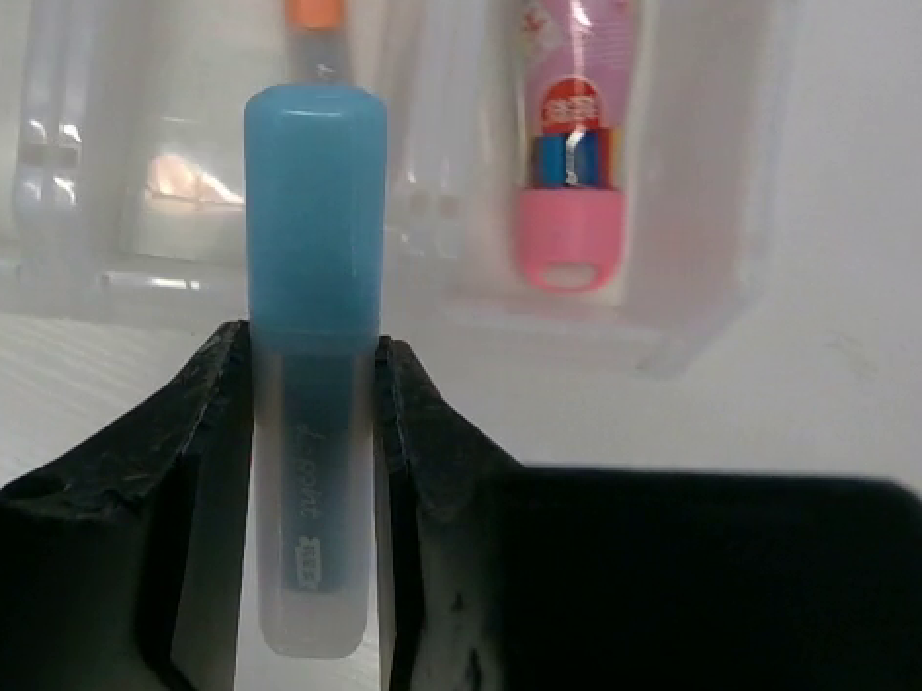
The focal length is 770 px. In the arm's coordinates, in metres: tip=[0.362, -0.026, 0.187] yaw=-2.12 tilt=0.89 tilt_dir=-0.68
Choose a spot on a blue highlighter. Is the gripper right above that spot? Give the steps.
Blue highlighter: at (315, 139)
Spot straight below the gripper: (316, 350)
Error right in the picture ≈ -0.003 m
Error up in the picture ≈ 0.037 m
Picture right, in the arm's axes = (cos(yaw), sin(yaw)) = (cos(-2.12), sin(-2.12)) = (-0.522, -0.853)
Picture up, in the arm's axes = (-sin(yaw), cos(yaw)) = (0.853, -0.522)
Move = error right * picture right + error up * picture up = -0.003 * (-0.522, -0.853) + 0.037 * (0.853, -0.522) = (0.033, -0.017) m
New position = tip + move = (0.362, -0.026) + (0.033, -0.017) = (0.395, -0.043) m
Length of the move = sqrt(0.033^2 + (-0.017)^2) = 0.037 m
Lined up (within 0.02 m)? 0.037 >= 0.02, so no
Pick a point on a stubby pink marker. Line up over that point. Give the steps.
Stubby pink marker: at (579, 8)
Spot straight below the gripper: (316, 350)
Error right in the picture ≈ 0.112 m
Error up in the picture ≈ 0.113 m
Picture right, in the arm's axes = (cos(yaw), sin(yaw)) = (cos(-2.12), sin(-2.12)) = (-0.522, -0.853)
Picture up, in the arm's axes = (-sin(yaw), cos(yaw)) = (0.853, -0.522)
Move = error right * picture right + error up * picture up = 0.112 * (-0.522, -0.853) + 0.113 * (0.853, -0.522) = (0.038, -0.155) m
New position = tip + move = (0.362, -0.026) + (0.038, -0.155) = (0.400, -0.181) m
Length of the move = sqrt(0.038^2 + (-0.155)^2) = 0.160 m
Lined up before the move (within 0.02 m)? 0.160 >= 0.02, so no
